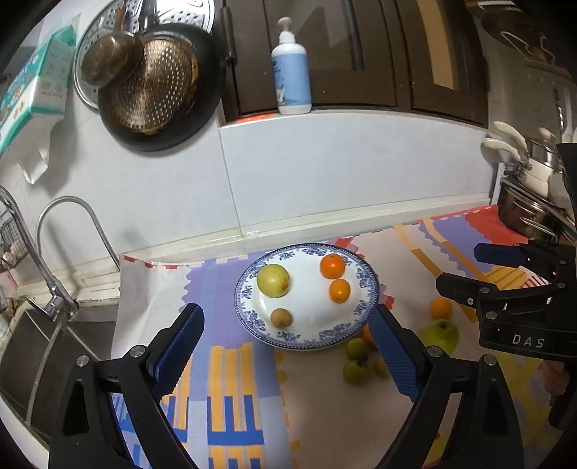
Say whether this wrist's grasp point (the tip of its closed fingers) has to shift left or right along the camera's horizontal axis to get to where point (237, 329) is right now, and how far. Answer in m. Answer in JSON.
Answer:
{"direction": "left", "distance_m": 0.067}

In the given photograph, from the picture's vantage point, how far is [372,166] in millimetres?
378

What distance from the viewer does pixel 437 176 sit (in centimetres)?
40.4

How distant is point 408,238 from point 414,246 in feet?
0.10

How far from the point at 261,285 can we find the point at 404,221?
338 millimetres

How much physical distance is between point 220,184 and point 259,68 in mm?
234

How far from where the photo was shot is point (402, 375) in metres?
0.06

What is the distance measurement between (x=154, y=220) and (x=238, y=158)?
7.95 inches

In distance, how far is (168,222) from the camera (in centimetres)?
37.7

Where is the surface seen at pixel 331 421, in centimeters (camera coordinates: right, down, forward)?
(4.7, 18.0, 17.0)

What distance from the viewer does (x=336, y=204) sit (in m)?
0.41

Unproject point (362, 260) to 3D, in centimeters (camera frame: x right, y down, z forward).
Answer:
(12.9, 2.5, 35.6)

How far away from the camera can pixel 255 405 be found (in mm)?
195

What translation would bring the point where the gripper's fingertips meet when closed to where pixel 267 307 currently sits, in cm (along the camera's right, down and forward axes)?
(-2.7, 5.6, 18.2)

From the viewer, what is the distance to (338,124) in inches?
12.91

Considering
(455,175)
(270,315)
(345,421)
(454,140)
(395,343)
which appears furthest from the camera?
(455,175)

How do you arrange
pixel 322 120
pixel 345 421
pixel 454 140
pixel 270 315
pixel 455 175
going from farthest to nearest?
pixel 455 175, pixel 454 140, pixel 322 120, pixel 270 315, pixel 345 421

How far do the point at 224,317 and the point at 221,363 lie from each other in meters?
0.08

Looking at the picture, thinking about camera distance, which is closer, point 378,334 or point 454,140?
point 378,334

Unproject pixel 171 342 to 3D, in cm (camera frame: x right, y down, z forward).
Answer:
(-4.5, 3.8, 7.3)

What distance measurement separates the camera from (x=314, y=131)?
0.33 meters

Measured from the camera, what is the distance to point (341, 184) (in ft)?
1.28

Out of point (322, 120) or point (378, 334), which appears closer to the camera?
point (378, 334)

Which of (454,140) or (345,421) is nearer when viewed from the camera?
(345,421)

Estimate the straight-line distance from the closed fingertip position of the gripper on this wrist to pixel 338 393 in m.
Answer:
0.15

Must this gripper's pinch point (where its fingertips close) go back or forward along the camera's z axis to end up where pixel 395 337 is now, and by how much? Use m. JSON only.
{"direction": "back", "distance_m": 0.054}

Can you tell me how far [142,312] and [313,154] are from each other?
0.41 metres
